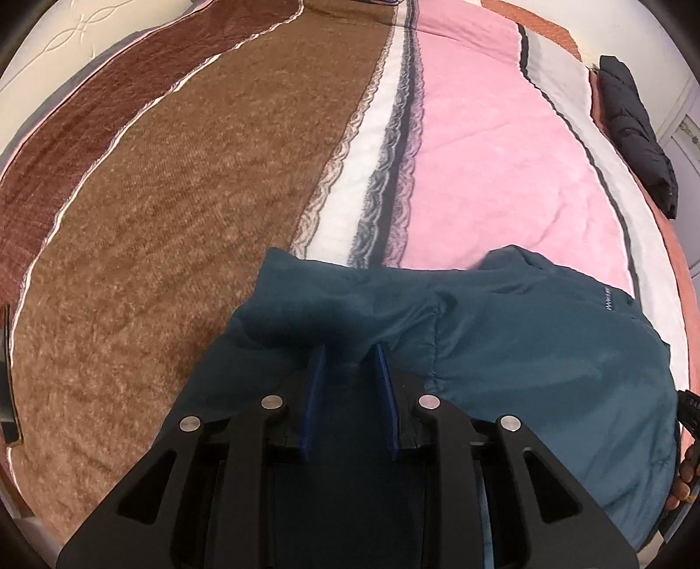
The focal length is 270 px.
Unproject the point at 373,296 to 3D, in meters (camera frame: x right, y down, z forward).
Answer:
(0.013, 0.005, 0.132)

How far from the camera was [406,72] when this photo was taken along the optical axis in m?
0.29

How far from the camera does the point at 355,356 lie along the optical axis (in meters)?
0.12

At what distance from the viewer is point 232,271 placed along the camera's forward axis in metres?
0.15

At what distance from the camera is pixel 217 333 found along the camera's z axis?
138 mm

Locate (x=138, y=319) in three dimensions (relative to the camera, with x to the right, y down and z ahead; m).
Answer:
(-0.131, 0.021, 0.132)

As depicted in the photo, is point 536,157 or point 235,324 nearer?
point 235,324

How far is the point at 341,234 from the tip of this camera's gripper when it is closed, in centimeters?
8.0

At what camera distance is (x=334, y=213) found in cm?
17.8

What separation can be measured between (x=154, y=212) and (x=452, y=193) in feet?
0.77

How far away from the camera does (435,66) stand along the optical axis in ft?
1.08

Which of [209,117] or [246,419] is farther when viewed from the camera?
[209,117]

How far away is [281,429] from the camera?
0.07 metres

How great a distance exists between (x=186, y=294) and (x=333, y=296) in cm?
9.3

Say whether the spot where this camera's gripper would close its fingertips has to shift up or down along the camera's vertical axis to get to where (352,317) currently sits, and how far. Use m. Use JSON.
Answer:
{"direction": "up", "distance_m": 0.021}

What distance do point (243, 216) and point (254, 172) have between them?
0.141ft

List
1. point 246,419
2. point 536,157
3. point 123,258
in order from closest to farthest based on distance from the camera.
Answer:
point 246,419 < point 123,258 < point 536,157

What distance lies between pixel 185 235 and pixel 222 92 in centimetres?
21.2

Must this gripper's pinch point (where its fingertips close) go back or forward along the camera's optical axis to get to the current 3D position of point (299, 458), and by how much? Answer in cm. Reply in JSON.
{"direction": "back", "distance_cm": 6.8}

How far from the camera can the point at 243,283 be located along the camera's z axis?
15.1 cm

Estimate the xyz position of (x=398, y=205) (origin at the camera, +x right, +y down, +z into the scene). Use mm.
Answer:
(36, -58, 186)

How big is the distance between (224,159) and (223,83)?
0.17 m

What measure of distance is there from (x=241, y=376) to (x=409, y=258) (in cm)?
12.1

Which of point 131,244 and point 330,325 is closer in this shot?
point 330,325

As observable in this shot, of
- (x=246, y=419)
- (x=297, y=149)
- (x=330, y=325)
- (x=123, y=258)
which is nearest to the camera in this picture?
(x=246, y=419)

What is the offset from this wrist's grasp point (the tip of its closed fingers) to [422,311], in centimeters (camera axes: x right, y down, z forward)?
(3.7, -2.2, 0.1)

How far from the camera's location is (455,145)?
0.22m
